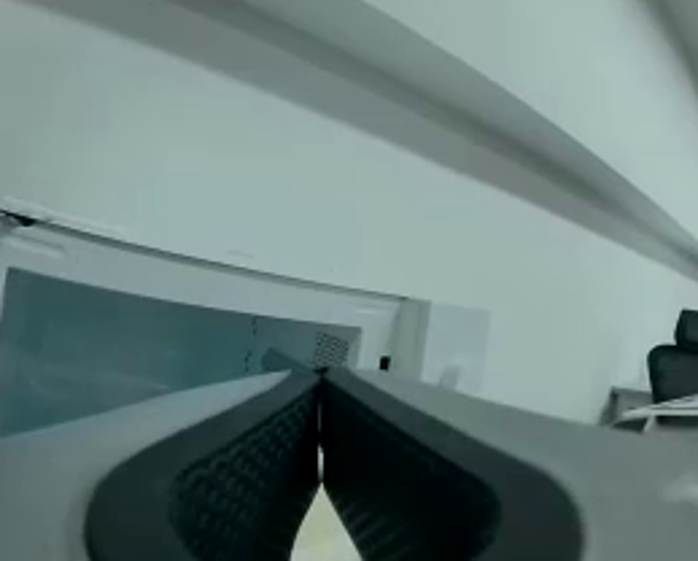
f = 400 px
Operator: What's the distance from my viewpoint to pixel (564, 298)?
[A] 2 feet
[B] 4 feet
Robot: B
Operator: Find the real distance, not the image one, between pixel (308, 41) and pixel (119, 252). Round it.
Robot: 2 feet.
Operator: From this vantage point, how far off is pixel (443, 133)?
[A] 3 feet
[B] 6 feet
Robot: A
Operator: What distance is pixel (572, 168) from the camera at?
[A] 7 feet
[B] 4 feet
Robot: B
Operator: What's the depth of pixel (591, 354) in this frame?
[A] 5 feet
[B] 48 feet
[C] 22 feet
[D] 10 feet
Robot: A
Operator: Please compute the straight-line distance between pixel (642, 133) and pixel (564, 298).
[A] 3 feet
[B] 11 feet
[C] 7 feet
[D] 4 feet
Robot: A
